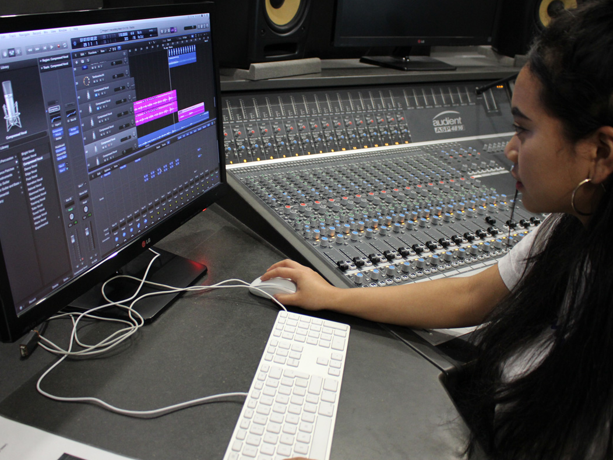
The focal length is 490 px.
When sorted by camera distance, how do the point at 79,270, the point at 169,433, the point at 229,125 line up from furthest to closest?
the point at 229,125
the point at 79,270
the point at 169,433

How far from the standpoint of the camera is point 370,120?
64.1 inches

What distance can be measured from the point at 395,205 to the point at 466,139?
0.70 meters

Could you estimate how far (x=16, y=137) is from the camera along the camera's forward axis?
0.64 metres

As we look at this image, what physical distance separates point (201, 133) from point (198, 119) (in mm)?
33

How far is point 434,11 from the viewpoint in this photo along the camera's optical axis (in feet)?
5.92

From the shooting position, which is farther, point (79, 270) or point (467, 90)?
point (467, 90)

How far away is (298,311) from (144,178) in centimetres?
38

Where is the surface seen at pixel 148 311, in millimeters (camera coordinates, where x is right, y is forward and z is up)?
(-291, 911, -150)

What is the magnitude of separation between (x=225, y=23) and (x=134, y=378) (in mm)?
1127

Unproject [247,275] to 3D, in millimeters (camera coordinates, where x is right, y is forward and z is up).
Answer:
(-124, 1046, -96)

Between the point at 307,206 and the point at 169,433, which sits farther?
the point at 307,206

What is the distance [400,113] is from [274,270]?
949 millimetres

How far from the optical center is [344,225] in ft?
3.67

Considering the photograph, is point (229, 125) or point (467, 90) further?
point (467, 90)

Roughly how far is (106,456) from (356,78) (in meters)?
1.33

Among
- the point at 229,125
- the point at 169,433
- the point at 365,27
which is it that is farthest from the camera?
the point at 365,27

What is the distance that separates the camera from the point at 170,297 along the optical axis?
0.96 m

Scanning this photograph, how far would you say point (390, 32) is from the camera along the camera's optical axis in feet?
5.71

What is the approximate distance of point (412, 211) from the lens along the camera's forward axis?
123 centimetres

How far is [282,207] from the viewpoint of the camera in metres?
1.18

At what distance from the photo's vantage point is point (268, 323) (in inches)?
35.6

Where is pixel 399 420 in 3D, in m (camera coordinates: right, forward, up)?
(0.13, 0.71, -0.27)
